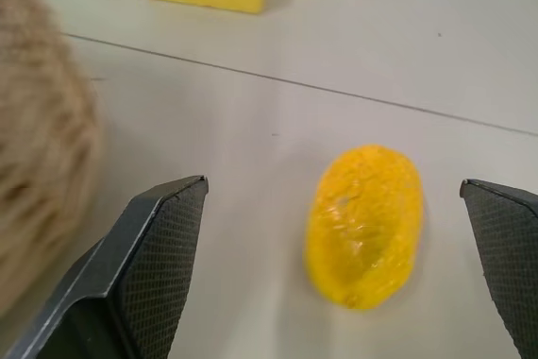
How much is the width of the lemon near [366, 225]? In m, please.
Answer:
approximately 0.05 m
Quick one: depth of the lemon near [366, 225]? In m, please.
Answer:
approximately 0.14 m
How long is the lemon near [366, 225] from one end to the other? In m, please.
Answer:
approximately 0.07 m
